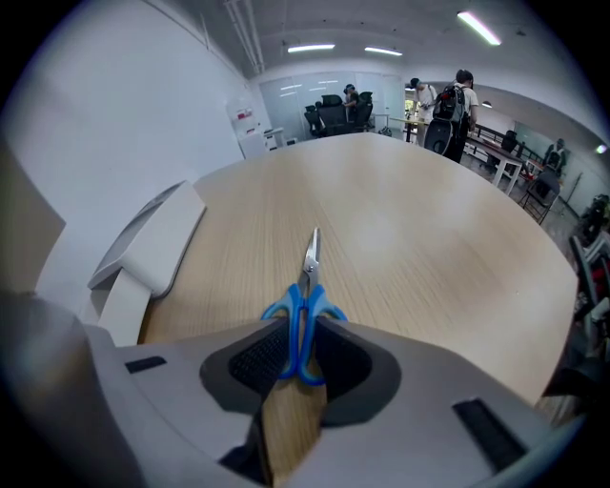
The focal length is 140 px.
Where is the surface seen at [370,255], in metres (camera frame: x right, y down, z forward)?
(0.067, 0.010, 0.140)

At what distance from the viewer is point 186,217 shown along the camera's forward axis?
0.767 ft

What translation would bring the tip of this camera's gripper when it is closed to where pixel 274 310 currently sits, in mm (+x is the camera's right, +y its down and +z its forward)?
(-19, 2, 10)

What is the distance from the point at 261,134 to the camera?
1401 mm

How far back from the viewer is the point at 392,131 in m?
3.362

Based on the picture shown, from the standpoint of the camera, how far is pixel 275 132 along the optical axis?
222.5cm

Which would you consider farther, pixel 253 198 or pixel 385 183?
pixel 253 198

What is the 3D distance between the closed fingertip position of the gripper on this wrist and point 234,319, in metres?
0.064

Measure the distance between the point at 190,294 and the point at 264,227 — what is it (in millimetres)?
137

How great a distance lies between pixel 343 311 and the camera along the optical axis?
113mm

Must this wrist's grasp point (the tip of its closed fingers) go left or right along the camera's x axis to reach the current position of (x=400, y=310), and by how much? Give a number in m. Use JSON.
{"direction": "right", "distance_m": 0.085}

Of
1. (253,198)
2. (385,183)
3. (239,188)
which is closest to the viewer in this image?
(385,183)

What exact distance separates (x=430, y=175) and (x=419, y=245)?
0.229 metres

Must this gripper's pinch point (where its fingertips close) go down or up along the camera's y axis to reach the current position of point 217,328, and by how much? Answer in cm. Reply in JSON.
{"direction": "down", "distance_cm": 2.8}

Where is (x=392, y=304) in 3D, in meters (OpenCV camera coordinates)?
(0.072, 0.049, 0.104)

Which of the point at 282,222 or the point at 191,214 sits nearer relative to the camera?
the point at 282,222

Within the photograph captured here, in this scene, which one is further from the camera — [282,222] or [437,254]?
[282,222]

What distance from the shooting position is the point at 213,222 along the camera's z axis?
0.259 meters

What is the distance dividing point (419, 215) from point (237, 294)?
24.6 cm

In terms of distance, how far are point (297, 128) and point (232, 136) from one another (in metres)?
3.552

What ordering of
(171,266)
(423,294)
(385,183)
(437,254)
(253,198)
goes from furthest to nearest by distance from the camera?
1. (253,198)
2. (385,183)
3. (171,266)
4. (437,254)
5. (423,294)

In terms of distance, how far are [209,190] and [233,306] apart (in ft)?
1.555

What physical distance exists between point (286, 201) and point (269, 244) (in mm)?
103

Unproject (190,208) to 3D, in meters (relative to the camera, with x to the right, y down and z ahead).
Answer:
(-0.239, -0.079, 0.251)

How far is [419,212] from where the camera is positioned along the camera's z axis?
168mm

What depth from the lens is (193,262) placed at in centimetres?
19.1

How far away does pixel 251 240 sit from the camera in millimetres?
195
